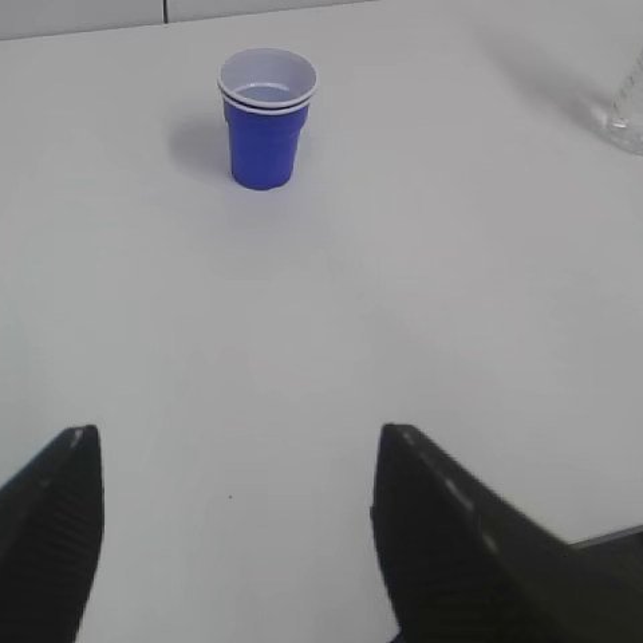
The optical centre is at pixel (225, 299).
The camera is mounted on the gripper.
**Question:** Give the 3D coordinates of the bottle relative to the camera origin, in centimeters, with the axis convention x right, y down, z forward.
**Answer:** (33.9, -15.5, 55.5)

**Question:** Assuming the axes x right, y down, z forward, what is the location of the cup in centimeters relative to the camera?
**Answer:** (3.4, -16.7, 51.6)

